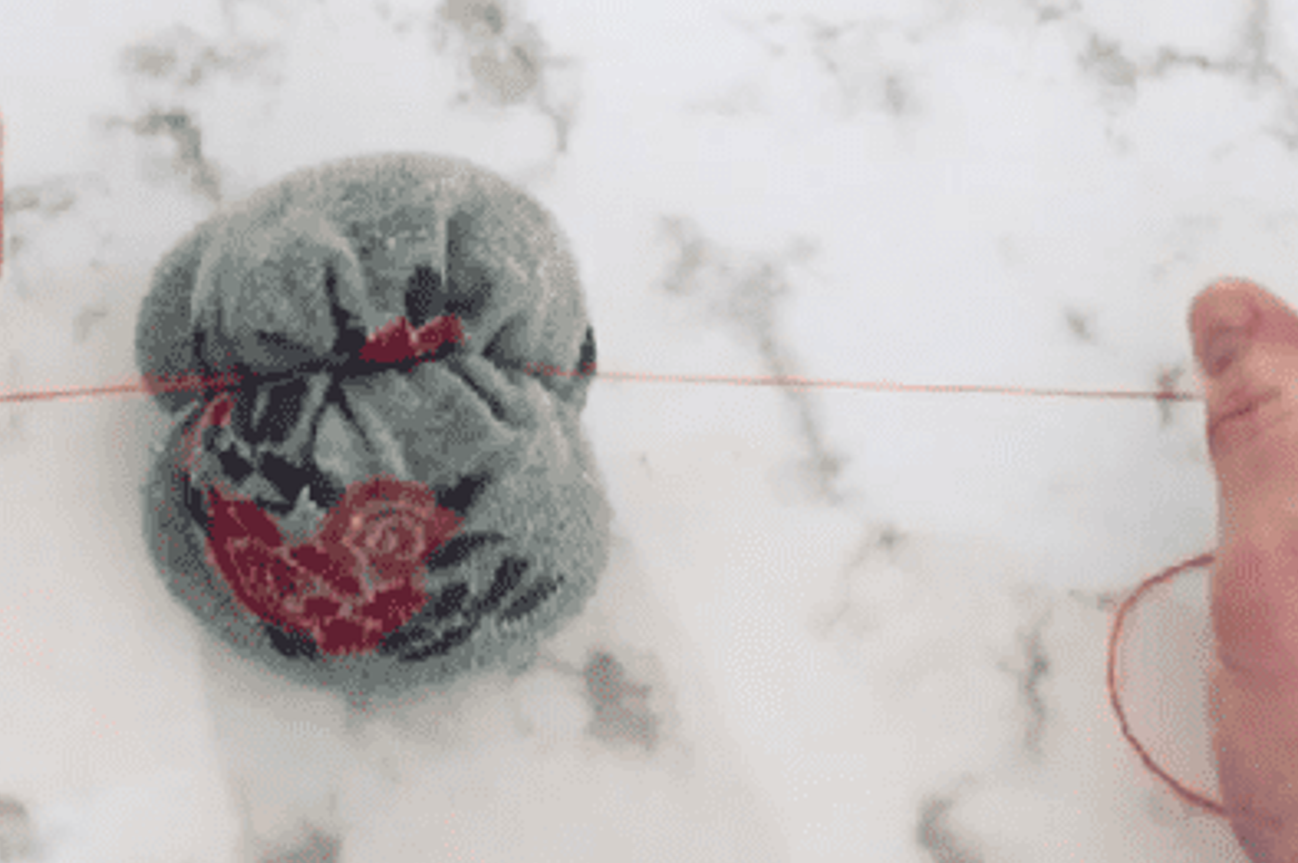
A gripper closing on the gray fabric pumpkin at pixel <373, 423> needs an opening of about 9 cm.
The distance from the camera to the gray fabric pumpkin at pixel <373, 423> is 46 cm.
